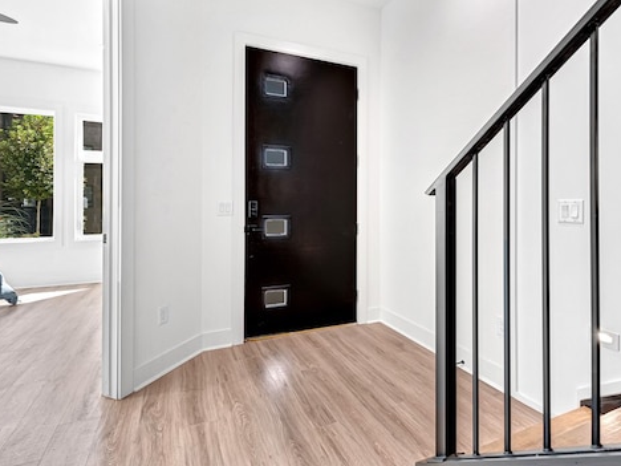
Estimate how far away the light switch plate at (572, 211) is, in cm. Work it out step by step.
Edge pixels: (557, 211), (584, 211)
True size ≈ 12.1 cm
Size in pixels = 584 - 557 = 27 px
Focal length ≈ 390 px
Depth = focal length · true size / size in pixels = 390 · 12.1 / 27 = 174.8 cm
